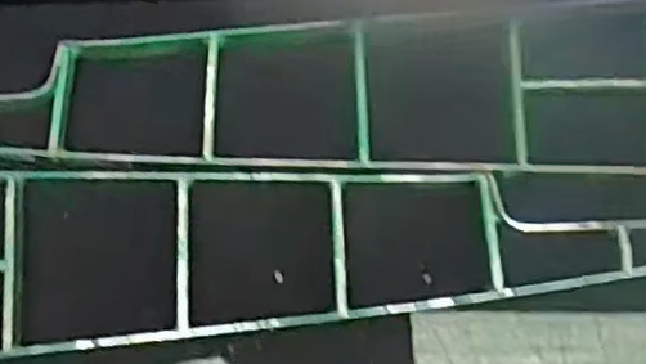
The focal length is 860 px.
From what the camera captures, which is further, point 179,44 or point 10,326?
point 179,44

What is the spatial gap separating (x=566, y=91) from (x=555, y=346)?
146 millimetres

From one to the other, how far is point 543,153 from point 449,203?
6.1cm

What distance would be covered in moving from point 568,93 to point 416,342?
0.167 m

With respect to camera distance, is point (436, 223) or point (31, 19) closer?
point (436, 223)

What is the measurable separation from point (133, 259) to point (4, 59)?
200 mm

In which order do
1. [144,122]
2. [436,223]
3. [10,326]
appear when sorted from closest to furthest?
[10,326]
[436,223]
[144,122]

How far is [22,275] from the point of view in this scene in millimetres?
471

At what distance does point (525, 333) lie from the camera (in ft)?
1.638

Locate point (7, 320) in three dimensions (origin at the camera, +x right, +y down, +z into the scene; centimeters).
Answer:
(-16.9, 7.4, 46.0)

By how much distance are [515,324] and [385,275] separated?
0.079m

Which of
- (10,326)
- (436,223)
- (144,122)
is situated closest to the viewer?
(10,326)

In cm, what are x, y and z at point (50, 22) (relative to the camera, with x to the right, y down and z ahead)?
(-19.6, -11.5, 61.0)

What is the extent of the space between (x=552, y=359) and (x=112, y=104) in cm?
32.6

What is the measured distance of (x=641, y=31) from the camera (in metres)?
0.507

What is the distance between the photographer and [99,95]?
57.8 centimetres

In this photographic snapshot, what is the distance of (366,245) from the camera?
512mm

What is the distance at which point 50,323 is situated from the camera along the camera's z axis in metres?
0.485

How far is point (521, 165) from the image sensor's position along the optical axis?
1.607 ft

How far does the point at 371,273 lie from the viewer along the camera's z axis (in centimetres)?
50.9

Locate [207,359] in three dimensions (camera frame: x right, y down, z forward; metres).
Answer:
(-0.065, 0.101, 0.493)

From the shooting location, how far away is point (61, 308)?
48.7cm

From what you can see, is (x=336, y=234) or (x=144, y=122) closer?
(x=336, y=234)
